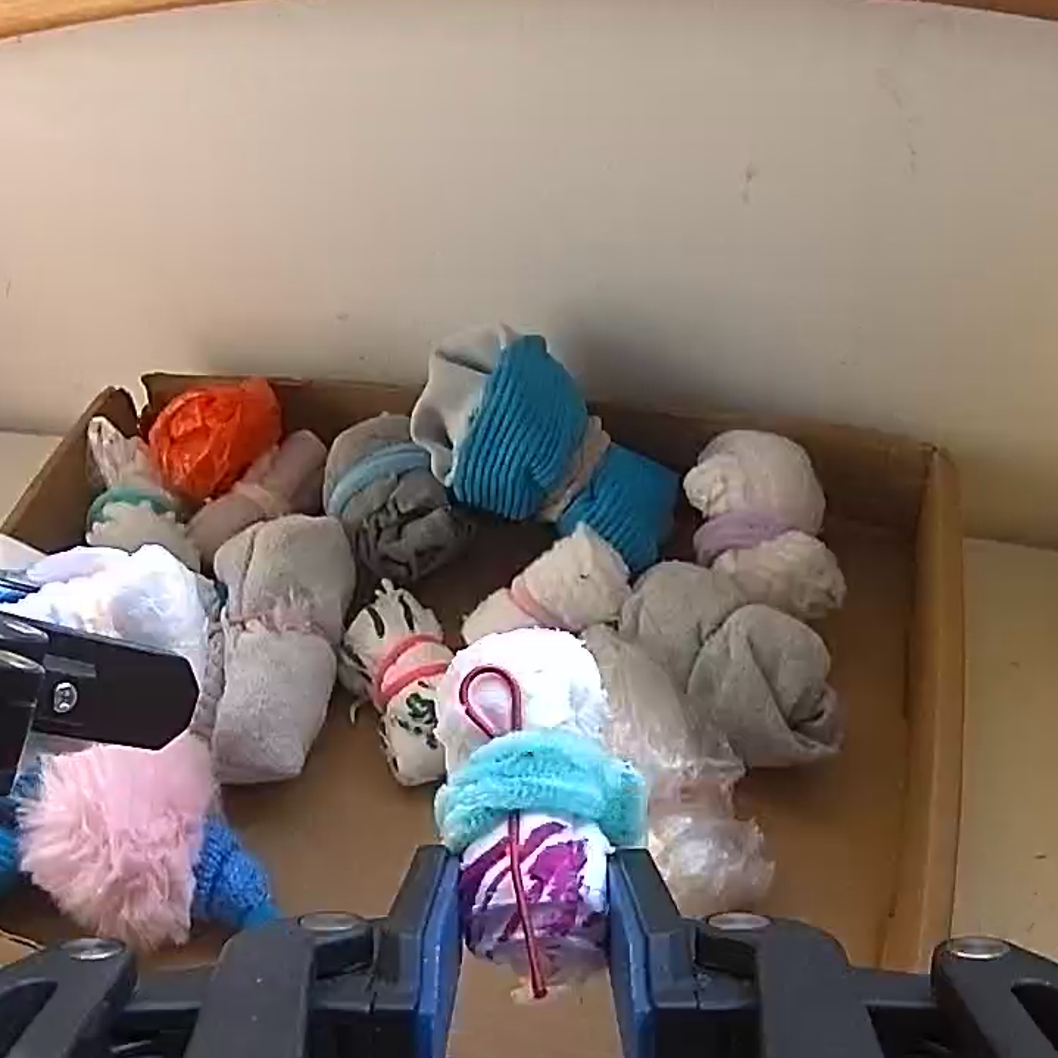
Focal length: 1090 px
Q1. After a left-right mirror of this image, would the pink fluffy pom-pom sit in the right or left half?
A1. right

Q2. Rotate the picture 90 degrees clockwise: which edge, bottom or top, is the pink fluffy pom-pom now closer to?
A2. top

Q3. If x were measured leftward from the right edge, which of the orange cloth @ (209, 433) and the image centre would have the higher x, the centre or the object?
A3. the object

